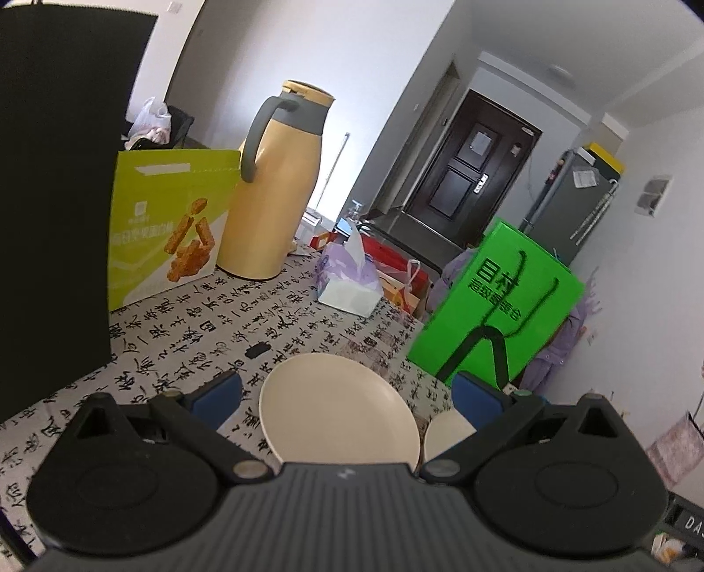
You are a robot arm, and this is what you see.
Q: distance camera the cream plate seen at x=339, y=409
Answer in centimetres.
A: ~40.4 centimetres
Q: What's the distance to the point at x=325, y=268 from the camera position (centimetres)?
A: ~58.4 centimetres
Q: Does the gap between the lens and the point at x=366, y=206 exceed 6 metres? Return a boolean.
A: false
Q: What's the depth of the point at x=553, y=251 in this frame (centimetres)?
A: ~265.4 centimetres
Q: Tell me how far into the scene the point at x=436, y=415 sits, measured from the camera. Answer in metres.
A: ~0.474 metres
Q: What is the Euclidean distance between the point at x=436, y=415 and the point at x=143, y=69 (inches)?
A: ~107.0 inches
